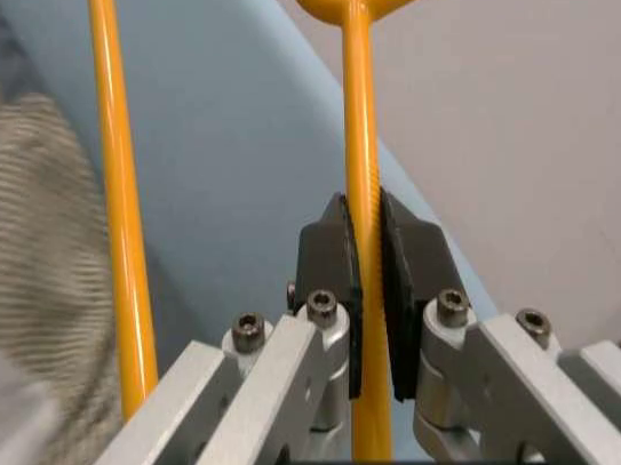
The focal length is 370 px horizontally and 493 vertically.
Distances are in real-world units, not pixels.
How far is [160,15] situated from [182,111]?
0.134 m

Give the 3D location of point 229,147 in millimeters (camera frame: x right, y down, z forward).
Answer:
(-133, -105, 615)

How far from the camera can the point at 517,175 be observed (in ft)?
2.040

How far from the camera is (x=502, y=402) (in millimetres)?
69

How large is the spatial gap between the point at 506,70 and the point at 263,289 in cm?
49.8

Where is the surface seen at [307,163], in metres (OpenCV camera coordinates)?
(-0.005, -0.082, 0.589)

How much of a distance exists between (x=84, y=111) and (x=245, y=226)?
1.104 feet

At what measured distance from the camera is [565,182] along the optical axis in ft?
1.972

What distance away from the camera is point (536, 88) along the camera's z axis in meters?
0.605

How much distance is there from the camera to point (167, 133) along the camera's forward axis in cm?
63.6

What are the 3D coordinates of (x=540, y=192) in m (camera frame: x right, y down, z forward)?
(0.394, -0.052, 0.613)

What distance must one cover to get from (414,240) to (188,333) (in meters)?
0.535

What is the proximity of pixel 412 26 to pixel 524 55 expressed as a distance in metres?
0.195

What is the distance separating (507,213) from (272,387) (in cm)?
66.6

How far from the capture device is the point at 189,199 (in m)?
0.627

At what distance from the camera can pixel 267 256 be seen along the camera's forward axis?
60.0cm

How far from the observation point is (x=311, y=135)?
58.9cm

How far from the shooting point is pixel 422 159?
0.665 metres
